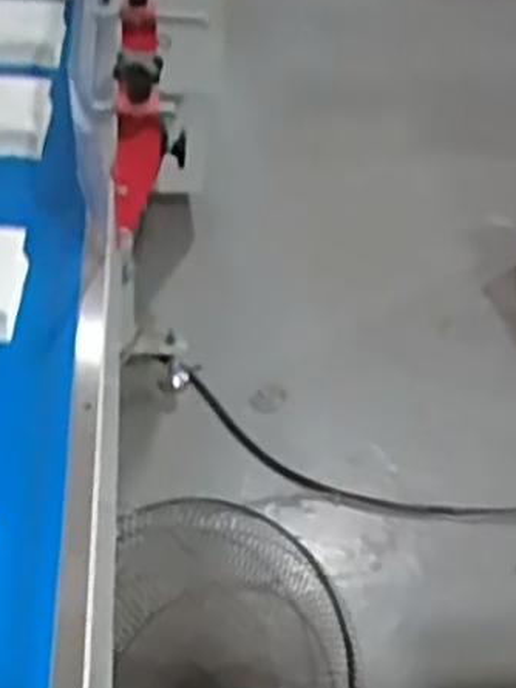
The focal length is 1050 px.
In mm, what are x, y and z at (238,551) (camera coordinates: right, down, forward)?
(-23, 240, 1211)

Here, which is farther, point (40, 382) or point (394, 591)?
point (394, 591)

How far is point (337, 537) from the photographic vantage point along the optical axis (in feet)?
5.68

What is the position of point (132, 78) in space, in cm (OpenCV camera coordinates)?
(-10.3, -21.8, 90.5)

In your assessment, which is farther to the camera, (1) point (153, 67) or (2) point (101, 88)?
(2) point (101, 88)

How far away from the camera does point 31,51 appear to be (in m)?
1.12

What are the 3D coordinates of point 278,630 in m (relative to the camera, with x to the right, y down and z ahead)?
(0.025, 0.350, 1.268)

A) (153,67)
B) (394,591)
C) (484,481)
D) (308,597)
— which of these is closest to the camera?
(153,67)

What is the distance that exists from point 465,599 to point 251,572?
1.840 feet

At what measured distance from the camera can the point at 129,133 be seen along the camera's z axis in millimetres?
951

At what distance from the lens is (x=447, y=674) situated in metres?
1.53

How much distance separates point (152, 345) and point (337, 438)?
400mm

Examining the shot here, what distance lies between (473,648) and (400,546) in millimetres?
226

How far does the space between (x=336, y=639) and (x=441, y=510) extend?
1.814ft

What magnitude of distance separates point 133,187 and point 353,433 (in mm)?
1151

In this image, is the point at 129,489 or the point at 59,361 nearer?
the point at 59,361

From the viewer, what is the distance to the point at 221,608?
125.5 centimetres

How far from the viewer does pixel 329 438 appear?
2038mm

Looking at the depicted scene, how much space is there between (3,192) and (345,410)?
122.1 cm

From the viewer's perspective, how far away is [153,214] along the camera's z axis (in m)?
2.24

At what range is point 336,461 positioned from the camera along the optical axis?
6.576 feet

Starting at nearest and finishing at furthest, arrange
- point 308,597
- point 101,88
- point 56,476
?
point 56,476 → point 101,88 → point 308,597

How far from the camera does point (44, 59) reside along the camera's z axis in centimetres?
112.5
